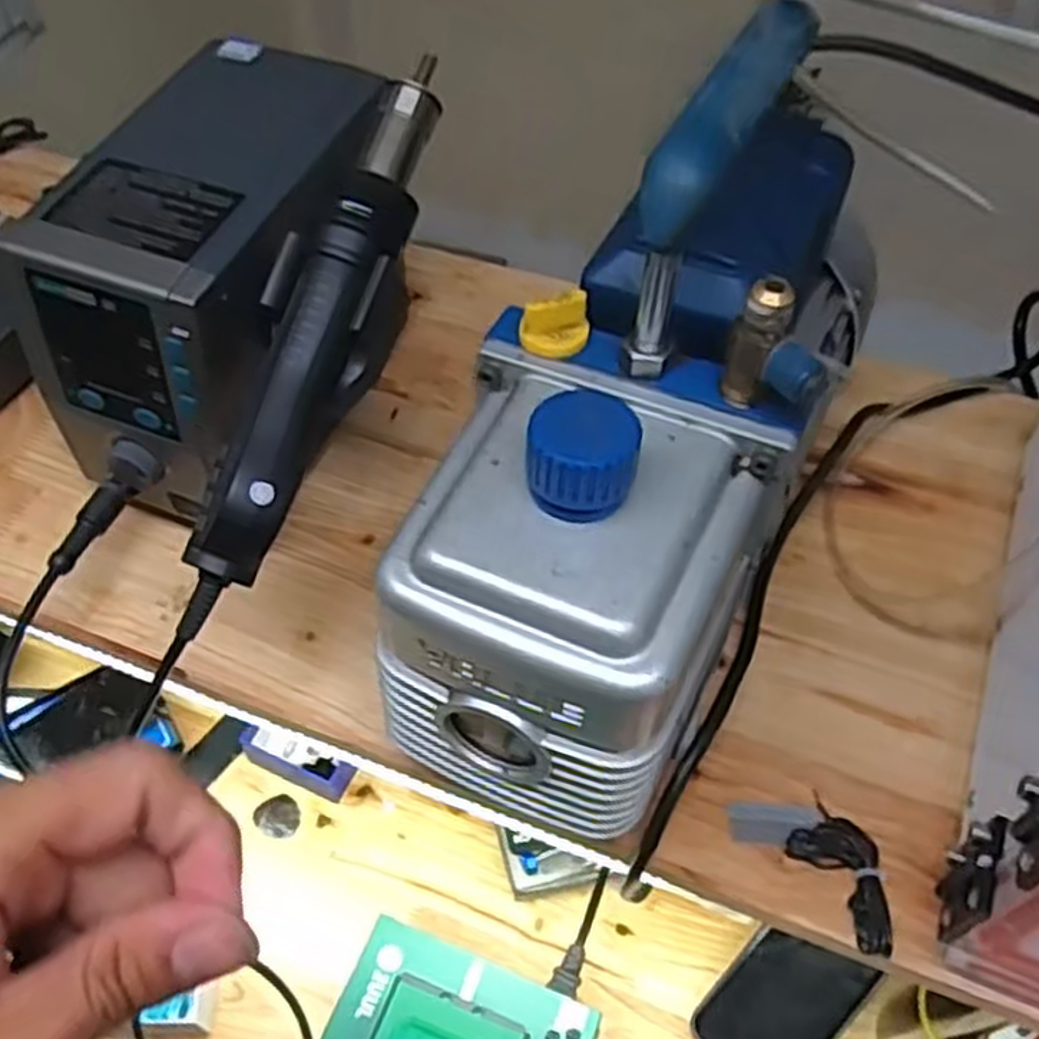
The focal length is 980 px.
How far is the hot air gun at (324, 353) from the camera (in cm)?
42.6
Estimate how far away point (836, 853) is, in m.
0.412
